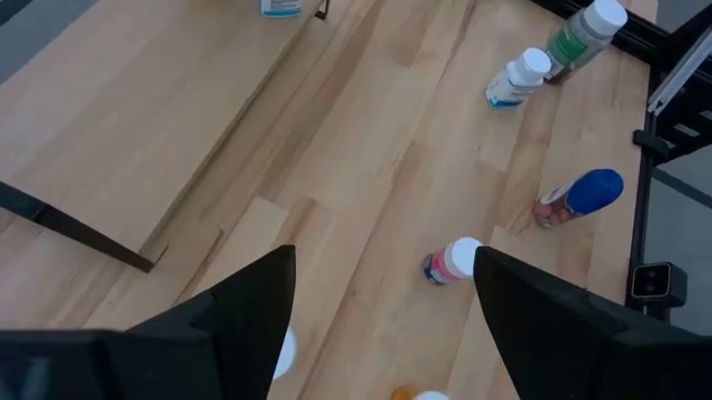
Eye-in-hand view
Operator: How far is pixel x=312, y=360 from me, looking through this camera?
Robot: 360 millimetres.
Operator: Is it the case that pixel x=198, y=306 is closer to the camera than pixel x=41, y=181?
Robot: Yes.
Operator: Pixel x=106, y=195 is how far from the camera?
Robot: 326 millimetres.
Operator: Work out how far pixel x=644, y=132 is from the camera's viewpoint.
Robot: 571 millimetres.
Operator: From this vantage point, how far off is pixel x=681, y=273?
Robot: 428 millimetres.
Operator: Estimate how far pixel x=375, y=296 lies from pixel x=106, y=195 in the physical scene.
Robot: 281 millimetres.
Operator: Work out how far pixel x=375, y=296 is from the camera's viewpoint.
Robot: 395 millimetres.
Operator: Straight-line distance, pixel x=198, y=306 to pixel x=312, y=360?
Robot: 324 millimetres.
